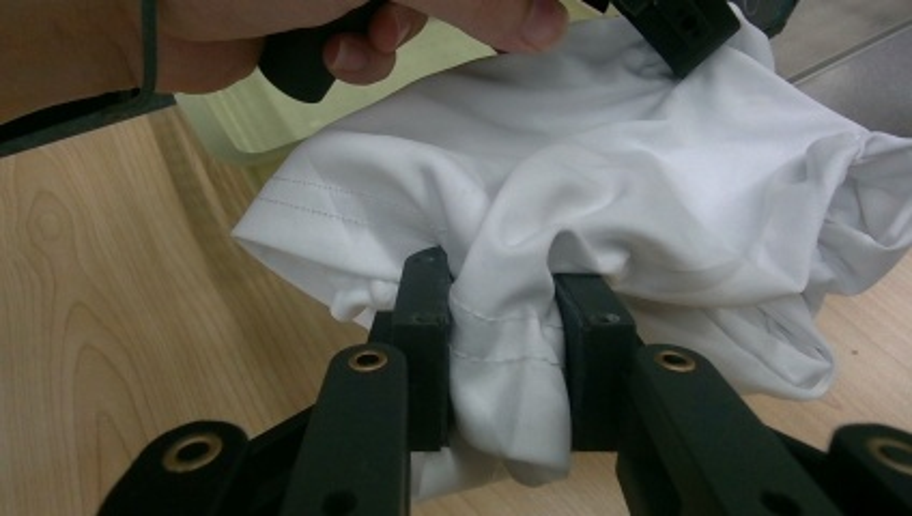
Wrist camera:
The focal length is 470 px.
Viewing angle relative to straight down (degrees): 37°
